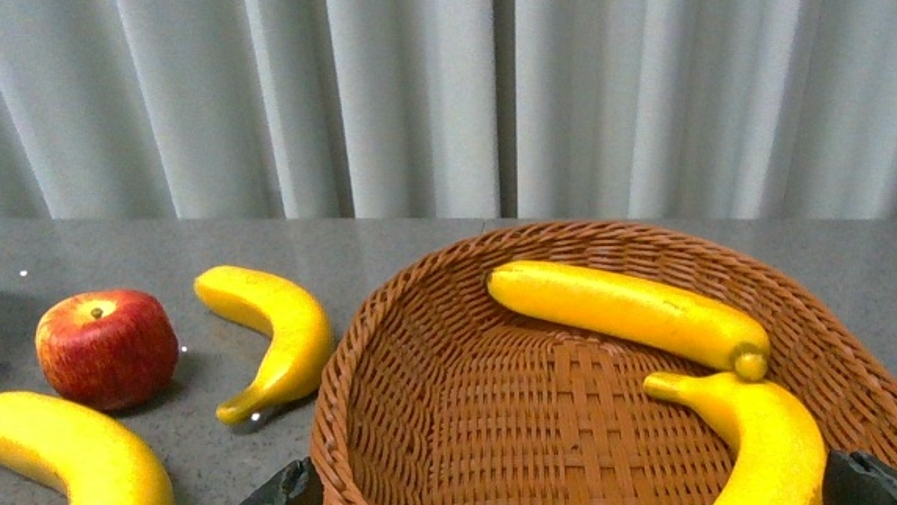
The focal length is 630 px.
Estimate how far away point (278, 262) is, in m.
0.565
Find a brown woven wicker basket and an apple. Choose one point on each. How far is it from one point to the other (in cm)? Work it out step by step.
Brown woven wicker basket: at (513, 494), depth ≈ 29.6 cm
Apple: at (105, 345), depth ≈ 34.7 cm
Offset across the image ≈ 23.8 cm
Depth offset = 34.7 - 29.6 = 5.1 cm
Distance = √(offset across the image² + depth offset²) = √(23.8² + 5.1²) = 24.3 cm
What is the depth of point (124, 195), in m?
0.685
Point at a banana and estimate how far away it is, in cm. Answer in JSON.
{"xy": [57, 441], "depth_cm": 29.9}
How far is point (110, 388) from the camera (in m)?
0.355
